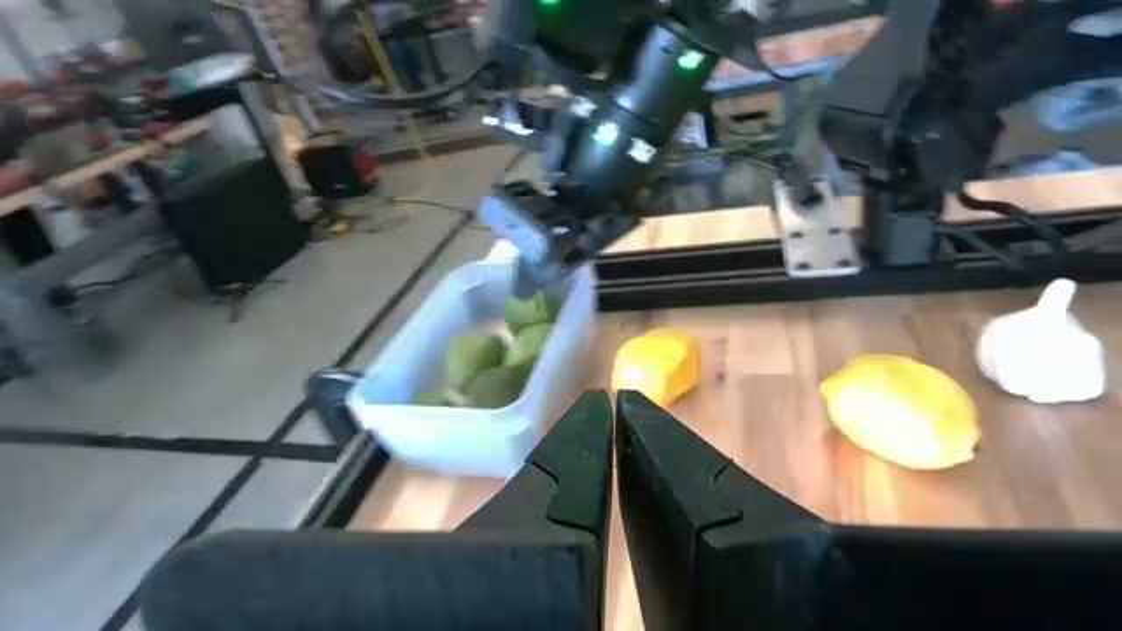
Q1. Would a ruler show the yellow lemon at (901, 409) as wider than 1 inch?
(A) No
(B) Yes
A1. (B) Yes

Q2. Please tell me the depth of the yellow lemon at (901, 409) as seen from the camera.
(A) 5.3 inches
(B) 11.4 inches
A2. (B) 11.4 inches

